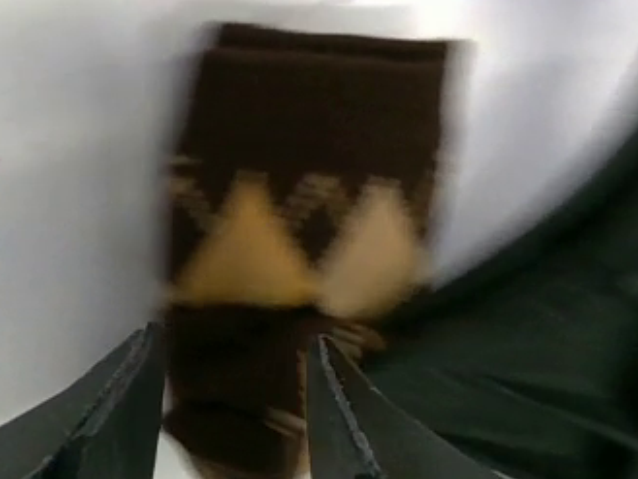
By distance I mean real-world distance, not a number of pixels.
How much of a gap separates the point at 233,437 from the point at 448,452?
0.331 ft

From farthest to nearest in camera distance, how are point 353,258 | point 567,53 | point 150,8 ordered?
point 567,53, point 353,258, point 150,8

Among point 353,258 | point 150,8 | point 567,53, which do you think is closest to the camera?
point 150,8

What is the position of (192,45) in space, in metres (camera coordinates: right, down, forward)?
(-0.030, -0.046, 0.181)

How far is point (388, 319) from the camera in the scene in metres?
0.206

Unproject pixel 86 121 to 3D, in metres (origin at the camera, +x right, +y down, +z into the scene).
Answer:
(-0.053, -0.027, 0.169)

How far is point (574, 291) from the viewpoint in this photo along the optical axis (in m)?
0.176

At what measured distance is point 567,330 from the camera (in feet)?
0.577

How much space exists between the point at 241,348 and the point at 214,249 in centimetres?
2.5

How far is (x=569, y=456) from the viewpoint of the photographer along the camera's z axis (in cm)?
19.1

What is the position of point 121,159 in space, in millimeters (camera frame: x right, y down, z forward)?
(-47, -19, 177)

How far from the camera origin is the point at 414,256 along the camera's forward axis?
0.207 metres

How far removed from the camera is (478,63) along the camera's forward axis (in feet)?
0.794

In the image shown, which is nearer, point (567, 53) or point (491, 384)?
point (491, 384)

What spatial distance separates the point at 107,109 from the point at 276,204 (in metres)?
0.045

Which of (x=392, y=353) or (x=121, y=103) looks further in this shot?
(x=392, y=353)

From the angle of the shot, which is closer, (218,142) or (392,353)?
(218,142)

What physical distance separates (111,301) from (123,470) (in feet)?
0.264

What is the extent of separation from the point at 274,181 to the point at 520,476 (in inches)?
3.81

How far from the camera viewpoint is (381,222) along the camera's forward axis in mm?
196

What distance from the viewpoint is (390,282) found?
0.204 metres

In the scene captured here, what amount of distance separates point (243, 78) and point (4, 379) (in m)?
0.089

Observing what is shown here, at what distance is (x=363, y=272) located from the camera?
7.80 inches
